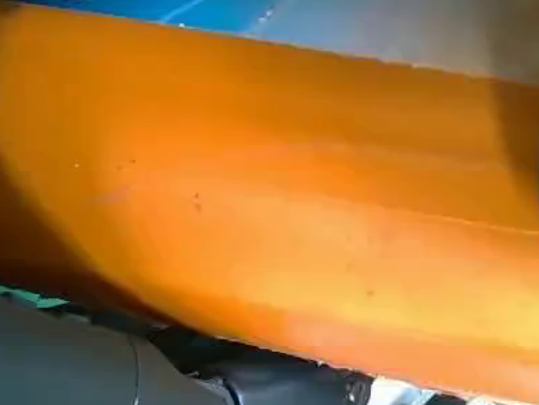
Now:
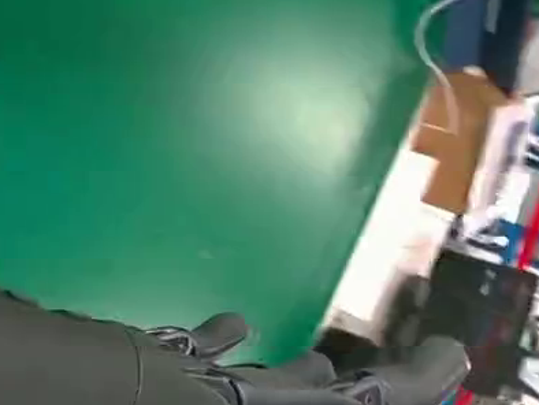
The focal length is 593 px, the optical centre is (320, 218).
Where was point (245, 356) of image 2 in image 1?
out of view
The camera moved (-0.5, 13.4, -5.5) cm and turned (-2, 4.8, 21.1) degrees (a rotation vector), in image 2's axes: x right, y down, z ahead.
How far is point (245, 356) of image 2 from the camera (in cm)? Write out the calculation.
Match in image 1: out of view, so can't triangulate
Estimated depth ≈ 67.5 cm
